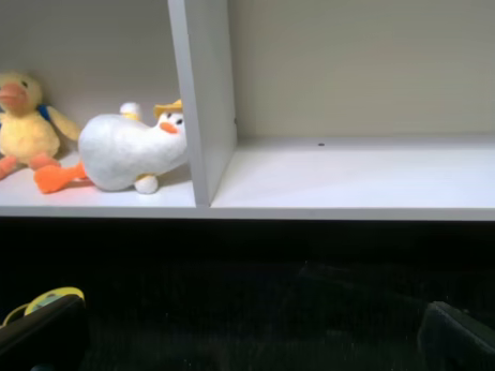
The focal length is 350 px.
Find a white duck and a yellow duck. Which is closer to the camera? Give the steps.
White duck: at (131, 151), depth ~ 33.2 cm
Yellow duck: at (28, 138), depth ~ 41.0 cm
Compare the depths: 33.2 < 41.0
Closer to the camera: white duck
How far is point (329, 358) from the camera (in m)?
0.275
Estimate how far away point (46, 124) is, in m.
0.424
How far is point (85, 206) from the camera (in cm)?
32.5
